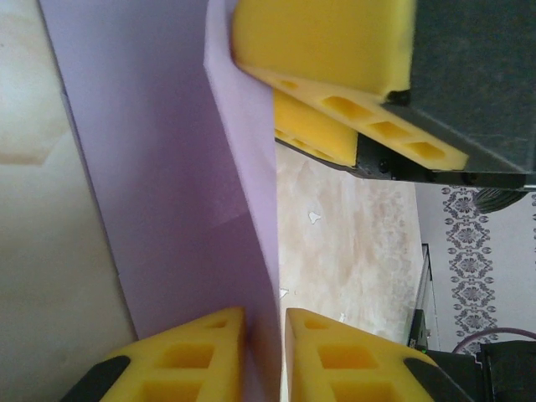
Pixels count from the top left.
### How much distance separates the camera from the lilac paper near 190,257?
About 8.3 centimetres

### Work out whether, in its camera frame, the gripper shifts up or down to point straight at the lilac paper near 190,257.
Up

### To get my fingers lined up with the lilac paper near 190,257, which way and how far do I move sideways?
Left: 1.9 centimetres

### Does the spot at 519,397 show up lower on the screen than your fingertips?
Yes

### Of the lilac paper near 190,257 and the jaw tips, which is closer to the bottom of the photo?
The jaw tips

